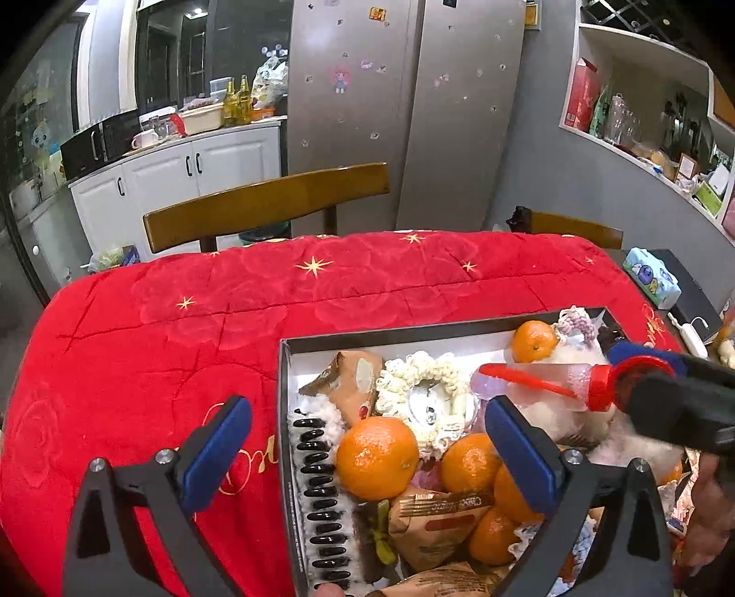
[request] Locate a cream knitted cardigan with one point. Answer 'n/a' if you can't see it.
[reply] n/a
[request] How much distance separates the camera from the black comb-like clip in cm? Answer 'n/a' if you can't see it.
[reply] 11
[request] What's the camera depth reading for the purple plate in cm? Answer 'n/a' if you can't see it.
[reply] n/a
[request] Please tell me the depth of the wooden chair @ (266, 201) as seen from the camera. Use cm. Answer 'n/a' if you can't see it.
[reply] 49
[request] need distance the steel fridge @ (404, 115) to the surface at (364, 283)
Use cm. Answer 'n/a' if you can't see it.
[reply] 90
